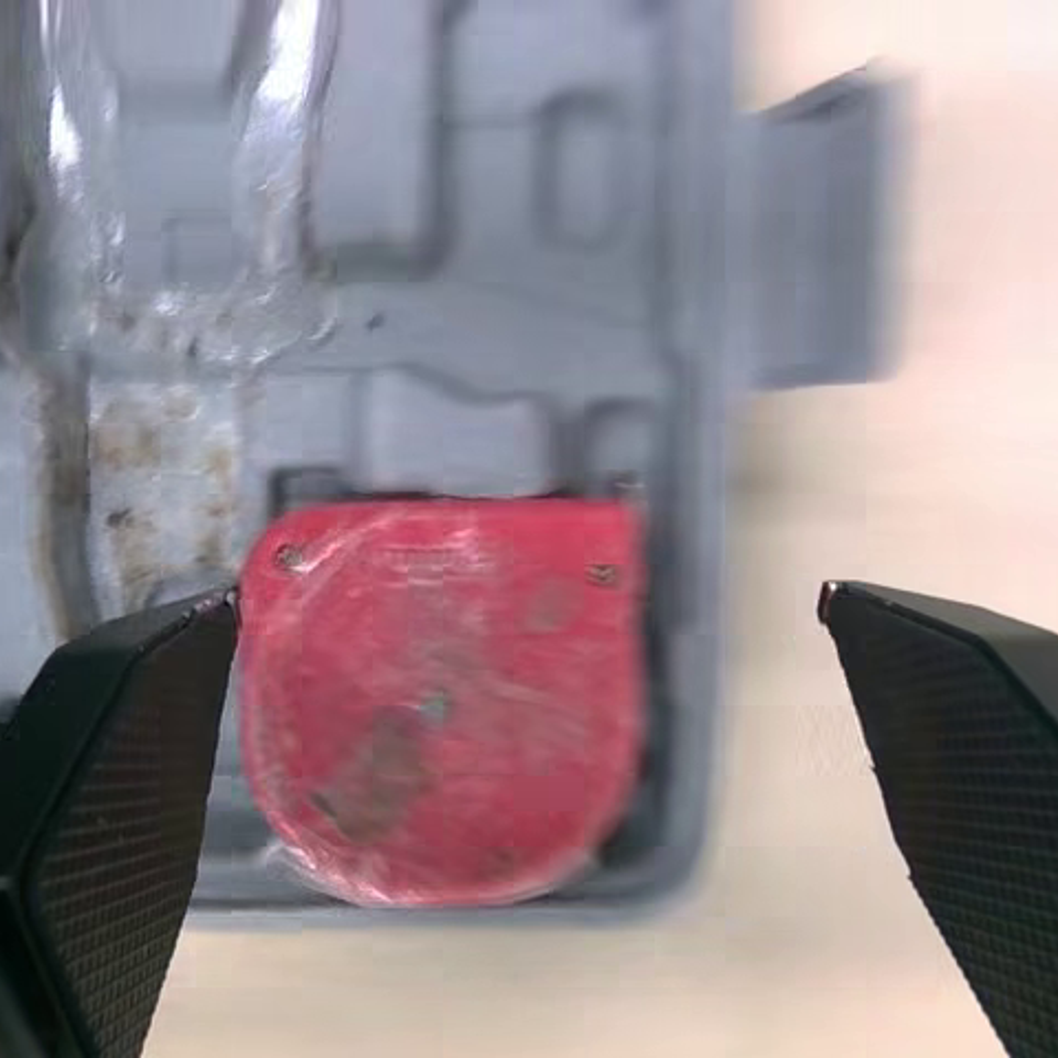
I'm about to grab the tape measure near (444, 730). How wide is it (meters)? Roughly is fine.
The tape measure near (444, 730): about 0.06 m.
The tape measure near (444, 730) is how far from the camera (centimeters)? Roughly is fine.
13 cm from the camera.
